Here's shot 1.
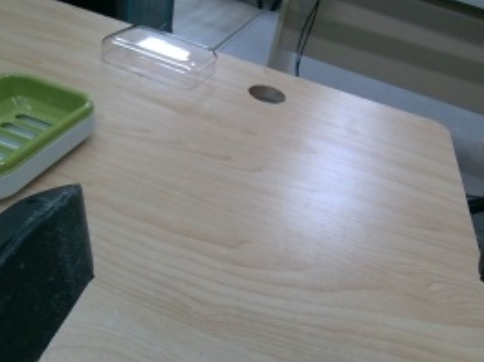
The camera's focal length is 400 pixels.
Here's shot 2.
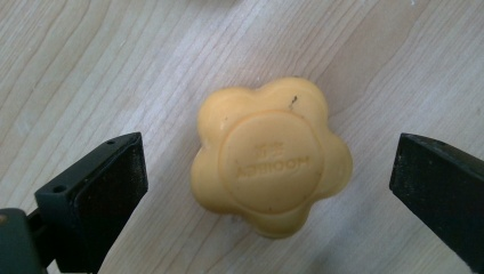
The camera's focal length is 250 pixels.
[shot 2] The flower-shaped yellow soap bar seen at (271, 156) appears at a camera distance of 88 millimetres.
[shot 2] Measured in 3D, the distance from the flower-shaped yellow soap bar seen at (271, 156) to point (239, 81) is 46 millimetres.
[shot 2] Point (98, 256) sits 63 millimetres from the camera.
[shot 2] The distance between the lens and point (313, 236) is 127 millimetres.
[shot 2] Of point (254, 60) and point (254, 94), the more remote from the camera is point (254, 60).
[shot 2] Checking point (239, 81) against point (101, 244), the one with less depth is point (101, 244).
